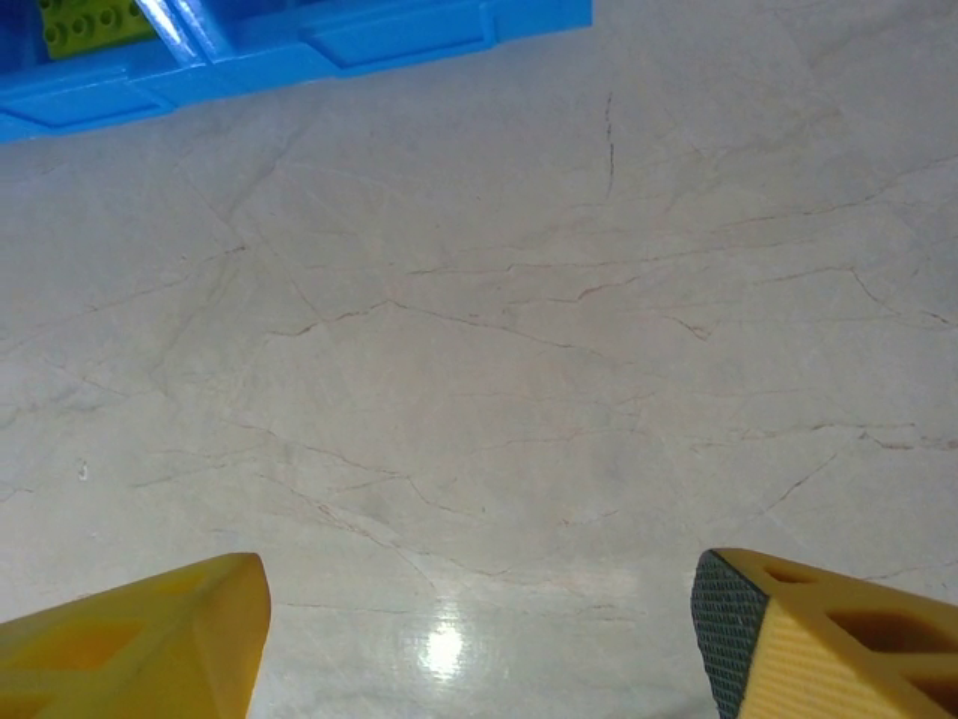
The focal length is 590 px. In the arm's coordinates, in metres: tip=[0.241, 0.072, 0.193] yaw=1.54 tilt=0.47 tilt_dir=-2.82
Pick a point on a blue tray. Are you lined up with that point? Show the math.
Blue tray: pixel (220, 48)
Where the gripper would land: (548, 428)
Offset right in the image ≈ -0.123 m
Offset up in the image ≈ 0.157 m
Image right, in the arm's axes = (cos(yaw), sin(yaw)) = (cos(1.54), sin(1.54)) = (0.031, 1.000)
Image up, in the arm's axes = (-sin(yaw), cos(yaw)) = (-1.000, 0.031)
Move = offset right · image right + offset up · image up = -0.123 · (0.031, 1.000) + 0.157 · (-1.000, 0.031) = (-0.161, -0.118) m
Goal = tip + move = (0.241, 0.072) + (-0.161, -0.118) = (0.080, -0.046) m
Length of the move = √((-0.161)² + (-0.118)²) = 0.200 m
Lined up (within 0.02 m)? 0.200 ≥ 0.02, so no
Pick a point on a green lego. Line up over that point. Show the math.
Green lego: pixel (78, 26)
Where the gripper would land: (548, 428)
Offset right in the image ≈ -0.225 m
Offset up in the image ≈ 0.198 m
Image right, in the arm's axes = (cos(yaw), sin(yaw)) = (cos(1.54), sin(1.54)) = (0.031, 1.000)
Image up, in the arm's axes = (-sin(yaw), cos(yaw)) = (-1.000, 0.031)
Move = offset right · image right + offset up · image up = -0.225 · (0.031, 1.000) + 0.198 · (-1.000, 0.031) = (-0.205, -0.219) m
Goal = tip + move = (0.241, 0.072) + (-0.205, -0.219) = (0.036, -0.147) m
Length of the move = √((-0.205)² + (-0.219)²) = 0.300 m
Lined up before moving (within 0.02 m)? 0.300 ≥ 0.02, so no
